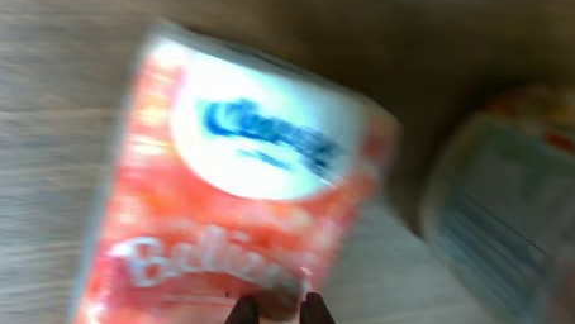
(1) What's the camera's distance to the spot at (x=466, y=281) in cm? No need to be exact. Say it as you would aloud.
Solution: eleven centimetres
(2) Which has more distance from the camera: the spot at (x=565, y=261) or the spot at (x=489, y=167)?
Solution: the spot at (x=489, y=167)
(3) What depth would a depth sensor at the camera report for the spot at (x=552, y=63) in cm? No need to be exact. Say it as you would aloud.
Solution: twelve centimetres
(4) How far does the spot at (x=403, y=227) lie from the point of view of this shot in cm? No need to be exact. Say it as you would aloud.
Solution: thirteen centimetres
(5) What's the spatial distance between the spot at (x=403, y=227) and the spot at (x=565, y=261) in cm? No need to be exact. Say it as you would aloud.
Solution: six centimetres
